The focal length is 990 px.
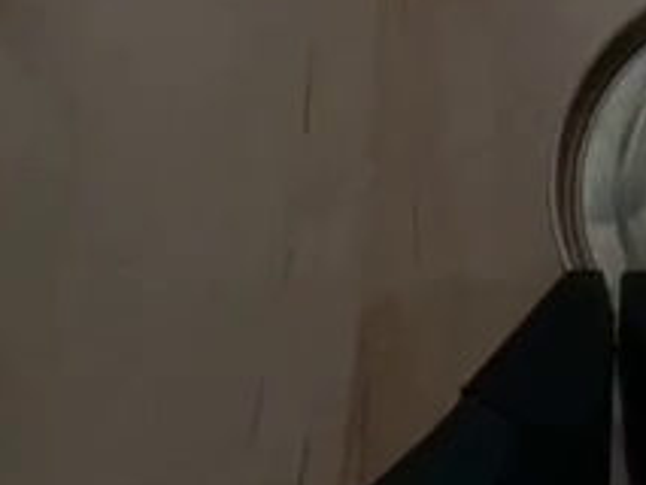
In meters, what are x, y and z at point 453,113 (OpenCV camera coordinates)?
(0.025, -0.024, 0.186)

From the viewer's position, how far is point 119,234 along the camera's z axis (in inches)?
7.52

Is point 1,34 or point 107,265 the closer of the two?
point 107,265

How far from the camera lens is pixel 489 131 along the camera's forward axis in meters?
0.181

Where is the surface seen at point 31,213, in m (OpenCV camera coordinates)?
(-0.053, -0.006, 0.200)

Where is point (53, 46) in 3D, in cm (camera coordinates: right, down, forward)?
(-5.7, -4.3, 22.6)

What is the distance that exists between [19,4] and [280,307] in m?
0.111

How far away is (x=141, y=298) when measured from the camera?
181 mm

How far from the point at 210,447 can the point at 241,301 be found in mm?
26

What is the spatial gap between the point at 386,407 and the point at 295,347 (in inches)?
0.77

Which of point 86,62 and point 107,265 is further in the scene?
point 86,62

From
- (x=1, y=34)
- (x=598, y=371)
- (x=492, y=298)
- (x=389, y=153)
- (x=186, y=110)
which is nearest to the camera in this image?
(x=598, y=371)

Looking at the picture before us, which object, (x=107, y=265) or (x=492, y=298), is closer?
(x=492, y=298)

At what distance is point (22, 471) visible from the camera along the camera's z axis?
16.8 centimetres

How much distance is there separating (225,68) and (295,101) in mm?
19

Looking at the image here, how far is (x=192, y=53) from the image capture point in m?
0.214

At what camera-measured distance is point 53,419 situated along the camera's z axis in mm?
172

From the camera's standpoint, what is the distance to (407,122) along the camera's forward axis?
0.188 metres

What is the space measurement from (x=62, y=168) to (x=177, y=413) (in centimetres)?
6.3

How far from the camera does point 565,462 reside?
0.064 m

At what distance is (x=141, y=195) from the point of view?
19.5cm

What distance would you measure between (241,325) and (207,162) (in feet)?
0.124

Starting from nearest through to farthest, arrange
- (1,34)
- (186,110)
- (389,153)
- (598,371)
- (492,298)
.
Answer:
1. (598,371)
2. (492,298)
3. (389,153)
4. (186,110)
5. (1,34)
